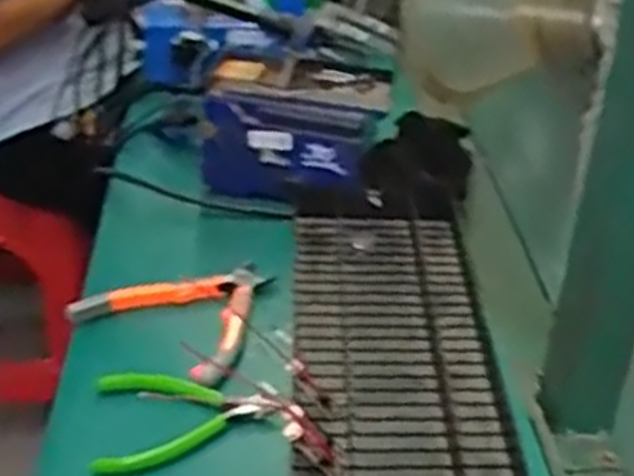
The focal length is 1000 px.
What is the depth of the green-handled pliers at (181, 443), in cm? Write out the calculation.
Edges: (90, 473), (277, 398)
Physical size parallel to the image plane ≈ 12.9 cm
Size in pixels = √((277 − 90)² + (473 − 398)²) = 201 px
Distance = focal length × physical size / size in pixels = 1000 × 12.9 / 201 = 64.2 cm
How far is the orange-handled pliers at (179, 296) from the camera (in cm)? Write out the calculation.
Edges: (65, 311), (250, 310)
Physical size parallel to the image plane ≈ 13.6 cm
Size in pixels = √((250 − 65)² + (311 − 310)²) = 185 px
Distance = focal length × physical size / size in pixels = 1000 × 13.6 / 185 = 73.5 cm
